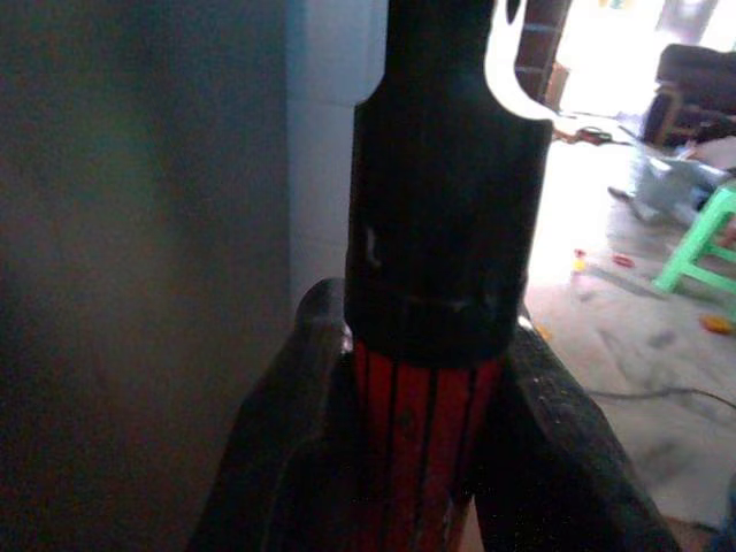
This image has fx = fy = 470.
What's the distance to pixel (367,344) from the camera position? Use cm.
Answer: 6.2
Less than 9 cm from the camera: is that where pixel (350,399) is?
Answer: Yes.
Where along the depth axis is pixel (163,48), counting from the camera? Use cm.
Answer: 34.3
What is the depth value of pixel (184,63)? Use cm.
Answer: 37.1
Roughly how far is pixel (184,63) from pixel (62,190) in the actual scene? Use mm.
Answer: 155
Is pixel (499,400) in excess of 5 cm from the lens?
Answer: Yes.
